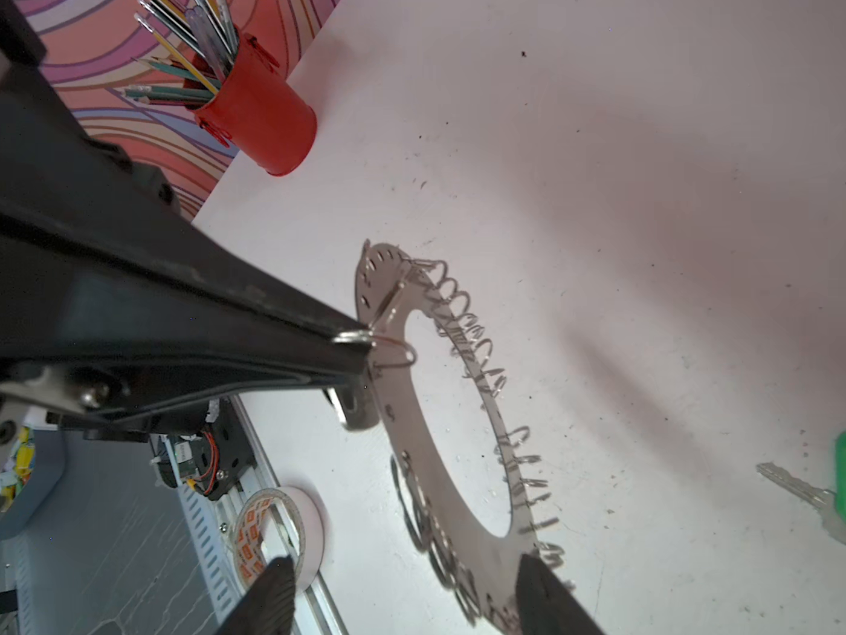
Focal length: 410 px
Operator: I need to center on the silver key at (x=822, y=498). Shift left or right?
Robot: right
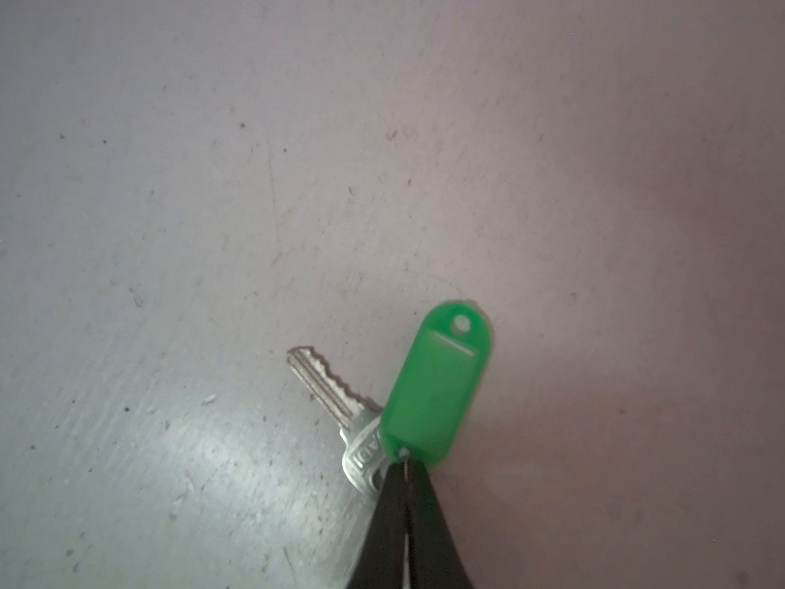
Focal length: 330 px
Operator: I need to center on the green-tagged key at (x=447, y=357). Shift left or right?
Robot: right
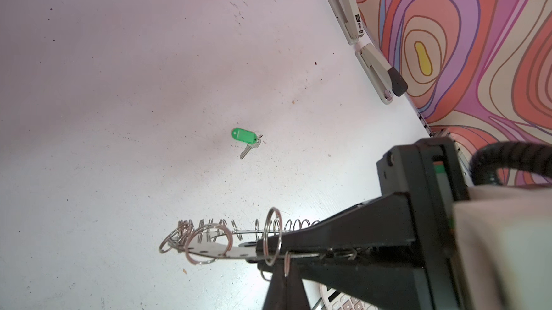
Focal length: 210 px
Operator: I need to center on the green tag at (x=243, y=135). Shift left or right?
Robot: left
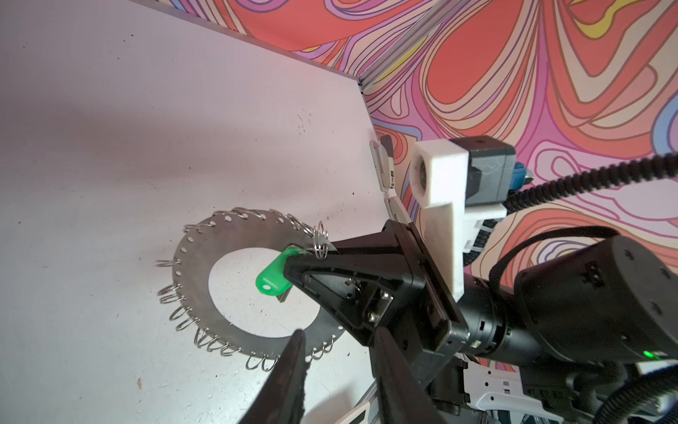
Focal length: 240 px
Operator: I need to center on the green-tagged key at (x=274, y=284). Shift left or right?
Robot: left
